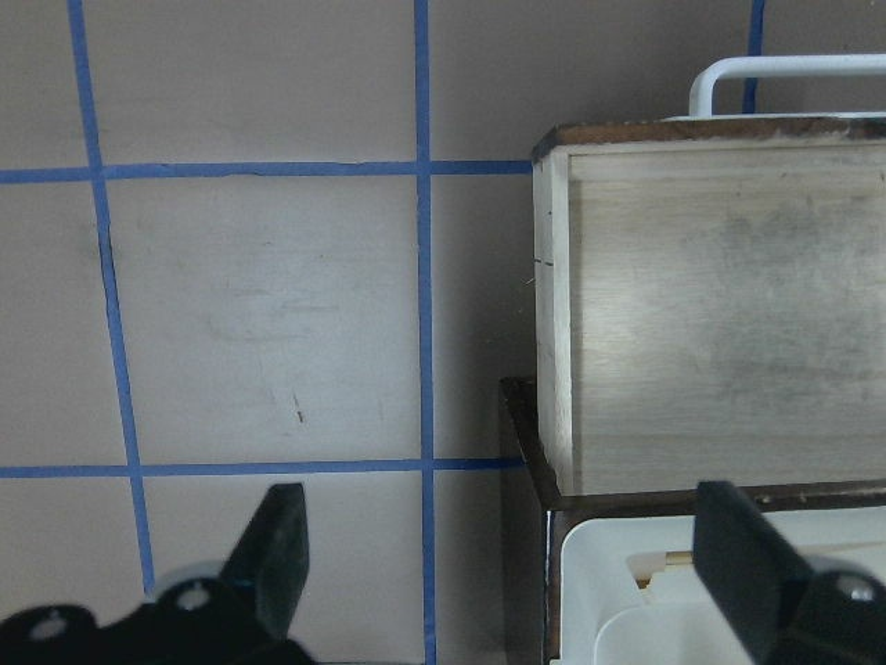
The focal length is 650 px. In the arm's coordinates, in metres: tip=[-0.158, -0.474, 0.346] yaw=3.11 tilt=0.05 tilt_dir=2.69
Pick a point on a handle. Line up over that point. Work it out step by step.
Handle: at (853, 65)
Going straight down, the gripper lands at: (460, 282)
Error right in the image: about 0.225 m
Error up in the image: about 0.134 m
Image right, in the arm's axes = (cos(yaw), sin(yaw)) = (cos(3.11), sin(3.11)) = (-1.000, 0.032)
Image up, in the arm's axes = (-sin(yaw), cos(yaw)) = (-0.032, -1.000)
Move = error right * image right + error up * image up = 0.225 * (-1.000, 0.032) + 0.134 * (-0.032, -1.000) = (-0.229, -0.127) m
Goal = tip + move = (-0.158, -0.474) + (-0.229, -0.127) = (-0.387, -0.601) m
Length of the move = sqrt((-0.229)^2 + (-0.127)^2) = 0.262 m
Already lined up (within 0.02 m)? 0.262 >= 0.02, so no
